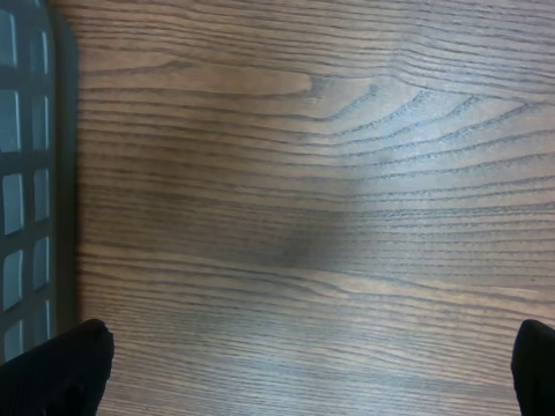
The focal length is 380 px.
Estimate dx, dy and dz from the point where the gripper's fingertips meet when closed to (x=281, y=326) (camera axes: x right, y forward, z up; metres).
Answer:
(-0.003, 0.163, -0.047)

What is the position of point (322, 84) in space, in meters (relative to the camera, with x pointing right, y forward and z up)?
(0.028, 0.229, 0.076)

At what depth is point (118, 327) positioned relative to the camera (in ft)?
0.879

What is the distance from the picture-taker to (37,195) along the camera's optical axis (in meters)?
0.196

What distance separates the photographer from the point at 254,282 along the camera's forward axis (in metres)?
0.254

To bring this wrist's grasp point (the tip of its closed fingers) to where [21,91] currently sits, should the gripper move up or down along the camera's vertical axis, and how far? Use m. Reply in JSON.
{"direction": "up", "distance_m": 0.086}

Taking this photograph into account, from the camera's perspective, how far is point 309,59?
228 mm

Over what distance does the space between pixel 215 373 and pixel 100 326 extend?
195mm

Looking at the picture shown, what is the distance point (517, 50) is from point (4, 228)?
0.287m

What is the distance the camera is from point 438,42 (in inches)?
8.60

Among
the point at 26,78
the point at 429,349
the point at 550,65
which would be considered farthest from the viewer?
the point at 429,349

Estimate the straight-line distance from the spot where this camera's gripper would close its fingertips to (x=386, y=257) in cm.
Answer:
16.3

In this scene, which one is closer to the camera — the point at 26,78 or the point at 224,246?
the point at 26,78

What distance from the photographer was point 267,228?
9.74 inches

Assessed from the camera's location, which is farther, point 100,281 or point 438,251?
point 100,281

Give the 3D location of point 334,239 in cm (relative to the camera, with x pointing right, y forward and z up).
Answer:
(3.8, 24.5, -2.1)

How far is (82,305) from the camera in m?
0.267

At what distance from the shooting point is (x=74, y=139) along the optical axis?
0.800 ft

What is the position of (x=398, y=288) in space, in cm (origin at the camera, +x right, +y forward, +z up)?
(8.2, 24.7, -5.4)

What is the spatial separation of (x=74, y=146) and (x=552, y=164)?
0.993 feet

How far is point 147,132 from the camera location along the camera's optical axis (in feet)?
0.798

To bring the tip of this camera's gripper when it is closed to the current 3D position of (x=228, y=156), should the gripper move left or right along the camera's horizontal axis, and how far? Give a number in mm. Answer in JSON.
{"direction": "left", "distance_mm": 37}

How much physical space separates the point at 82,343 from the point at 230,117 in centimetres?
17.5

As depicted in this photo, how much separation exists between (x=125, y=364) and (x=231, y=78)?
0.210 m

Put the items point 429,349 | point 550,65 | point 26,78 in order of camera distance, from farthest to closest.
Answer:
point 429,349 > point 550,65 > point 26,78

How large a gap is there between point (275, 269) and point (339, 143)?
0.303 feet

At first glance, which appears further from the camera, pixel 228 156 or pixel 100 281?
pixel 100 281
